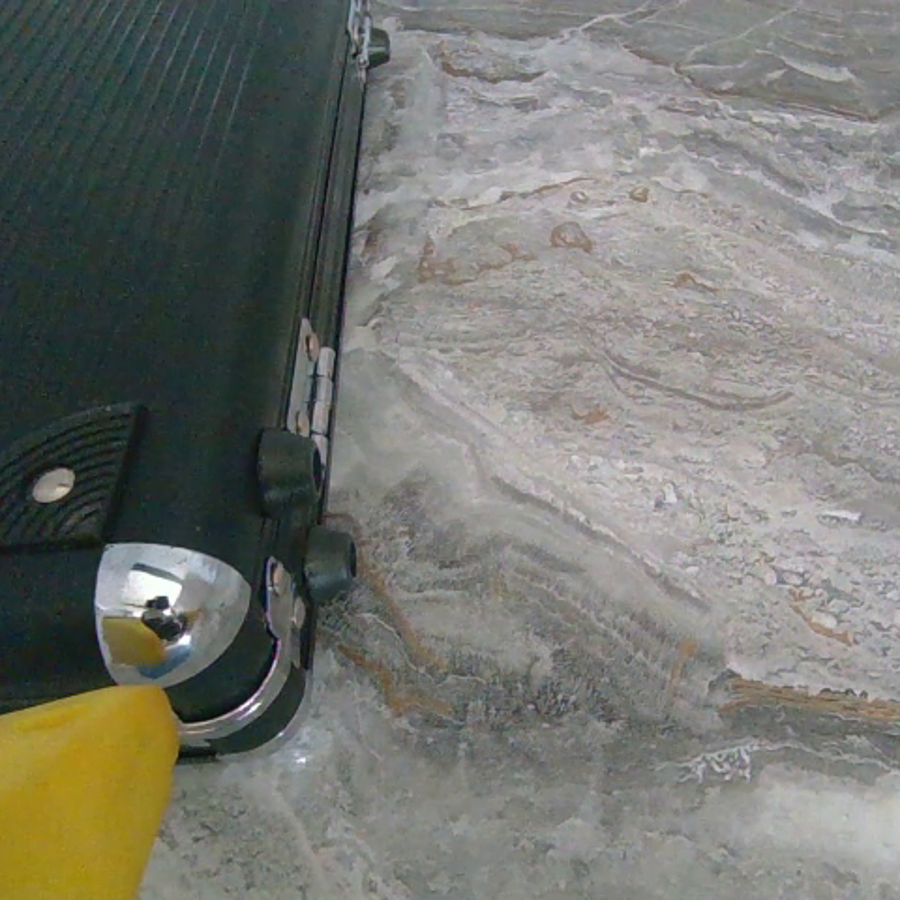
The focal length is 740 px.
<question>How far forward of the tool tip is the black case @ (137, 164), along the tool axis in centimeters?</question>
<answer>9.4 cm</answer>
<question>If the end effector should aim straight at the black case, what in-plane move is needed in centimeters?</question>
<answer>8.4 cm left, then 6.0 cm up</answer>
